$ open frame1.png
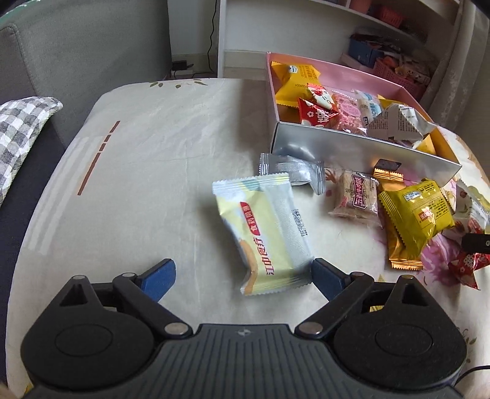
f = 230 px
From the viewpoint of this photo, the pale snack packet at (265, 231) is 15.2 cm away.
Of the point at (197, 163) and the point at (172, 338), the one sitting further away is the point at (197, 163).
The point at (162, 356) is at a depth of 4.7 cm.
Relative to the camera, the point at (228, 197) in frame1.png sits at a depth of 16.1 cm.
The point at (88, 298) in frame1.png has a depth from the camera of 6.7 cm.
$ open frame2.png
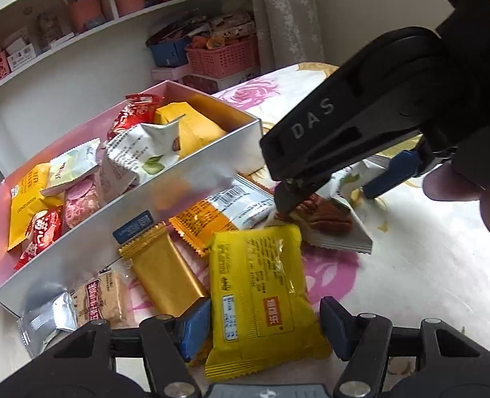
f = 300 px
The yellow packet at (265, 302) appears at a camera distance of 13.7 cm.
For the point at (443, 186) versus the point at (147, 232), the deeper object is the point at (147, 232).
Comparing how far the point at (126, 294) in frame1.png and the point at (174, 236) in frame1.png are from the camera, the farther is the point at (174, 236) in frame1.png.
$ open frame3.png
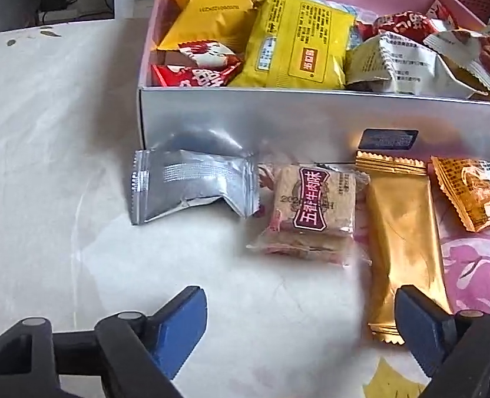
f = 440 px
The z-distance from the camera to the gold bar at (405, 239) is 18.6 cm.
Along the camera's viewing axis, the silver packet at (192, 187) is 19.4 cm out.
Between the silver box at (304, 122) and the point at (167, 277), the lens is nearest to the point at (167, 277).
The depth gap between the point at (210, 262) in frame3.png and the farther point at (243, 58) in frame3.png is 4.5 cm.
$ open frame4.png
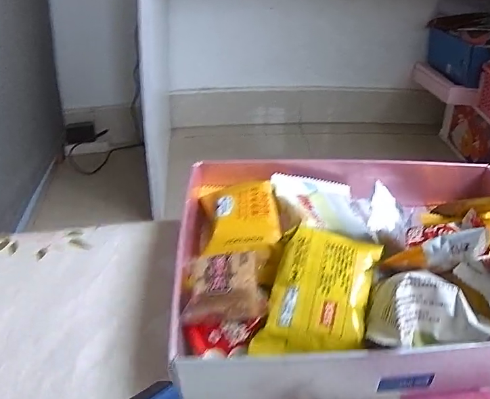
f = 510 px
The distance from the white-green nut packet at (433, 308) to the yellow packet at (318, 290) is 6.5 cm.
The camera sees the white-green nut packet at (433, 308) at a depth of 25.9 cm.
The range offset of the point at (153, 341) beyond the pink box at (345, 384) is 5.5 cm.
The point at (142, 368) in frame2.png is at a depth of 14.7 cm.
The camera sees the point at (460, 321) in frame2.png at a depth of 13.1 cm.
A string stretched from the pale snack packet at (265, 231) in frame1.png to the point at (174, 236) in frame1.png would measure 6.7 cm.
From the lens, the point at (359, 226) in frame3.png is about 20.2 cm away.
